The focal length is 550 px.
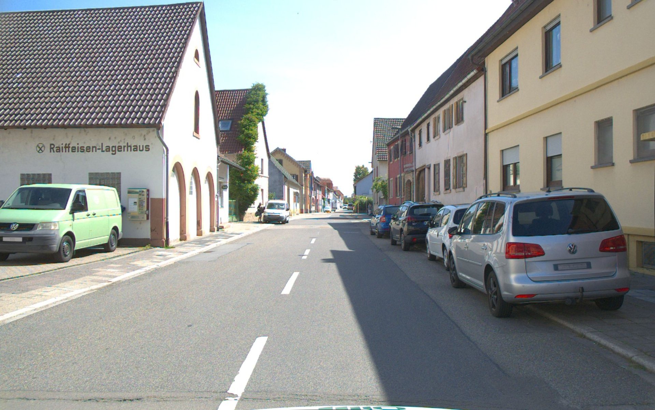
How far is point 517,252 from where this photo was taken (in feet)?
23.3

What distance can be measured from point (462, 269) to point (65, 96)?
647 inches

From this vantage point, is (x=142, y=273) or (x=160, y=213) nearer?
(x=142, y=273)

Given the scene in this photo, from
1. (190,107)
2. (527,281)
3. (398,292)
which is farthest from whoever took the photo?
(190,107)

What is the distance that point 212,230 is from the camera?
29.3m

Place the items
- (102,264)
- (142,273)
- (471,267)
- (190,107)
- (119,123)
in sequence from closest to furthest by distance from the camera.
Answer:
(471,267)
(142,273)
(102,264)
(119,123)
(190,107)

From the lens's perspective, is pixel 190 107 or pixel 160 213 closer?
pixel 160 213

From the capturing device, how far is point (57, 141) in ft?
63.1

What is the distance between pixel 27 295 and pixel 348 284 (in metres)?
5.58

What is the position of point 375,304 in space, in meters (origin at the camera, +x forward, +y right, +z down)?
(8.46, 0.65, 1.50)

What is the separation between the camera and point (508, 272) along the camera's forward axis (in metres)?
7.21

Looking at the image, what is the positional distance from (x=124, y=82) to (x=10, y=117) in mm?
4017

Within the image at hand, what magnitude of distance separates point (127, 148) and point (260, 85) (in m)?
30.2

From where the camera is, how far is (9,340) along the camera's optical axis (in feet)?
21.1

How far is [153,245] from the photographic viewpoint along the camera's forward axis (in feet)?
62.6

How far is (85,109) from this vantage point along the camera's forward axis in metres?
19.3

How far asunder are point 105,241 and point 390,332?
40.3 feet

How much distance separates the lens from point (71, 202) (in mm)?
14454

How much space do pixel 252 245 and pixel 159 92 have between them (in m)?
6.18

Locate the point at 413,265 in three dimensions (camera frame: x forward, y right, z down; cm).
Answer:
(1380, 203, 153)

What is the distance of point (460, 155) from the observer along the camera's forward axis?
24659 mm

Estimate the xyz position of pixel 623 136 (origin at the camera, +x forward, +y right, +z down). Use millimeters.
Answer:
(11641, 6146, -1314)
